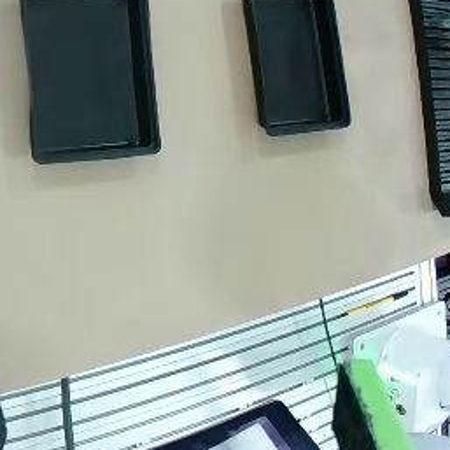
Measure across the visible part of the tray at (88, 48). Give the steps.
True span ≈ 13.1 cm
Edges: (28, 70), (150, 61)
Span in pixels = √((150 - 28)² + (70 - 61)²) = 122 px
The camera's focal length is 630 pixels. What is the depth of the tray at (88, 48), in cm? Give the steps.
Distance from the camera = focal length × true span / span in pixels = 630 × 13.1 / 122 = 67.6 cm
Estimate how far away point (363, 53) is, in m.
0.846
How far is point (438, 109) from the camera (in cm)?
88.9
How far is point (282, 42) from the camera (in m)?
0.776
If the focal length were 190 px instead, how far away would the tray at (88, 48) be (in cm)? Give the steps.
Distance from the camera = focal length × true span / span in pixels = 190 × 13.1 / 122 = 20.4 cm
